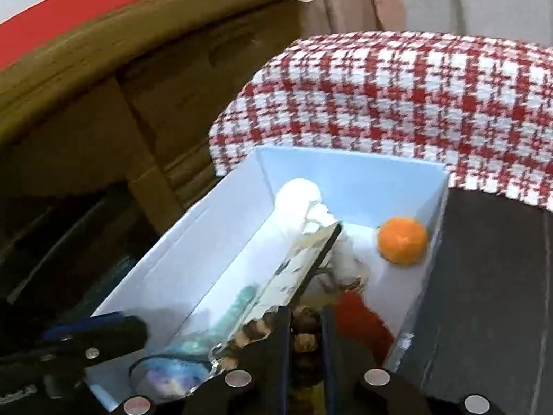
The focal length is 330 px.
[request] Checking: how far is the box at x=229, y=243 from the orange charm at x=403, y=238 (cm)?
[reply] 13.0 centimeters
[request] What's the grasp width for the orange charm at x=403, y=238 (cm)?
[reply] 3.4 centimeters
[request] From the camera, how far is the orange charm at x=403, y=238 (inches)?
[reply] 8.1 inches
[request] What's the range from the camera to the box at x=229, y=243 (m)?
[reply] 0.250 meters
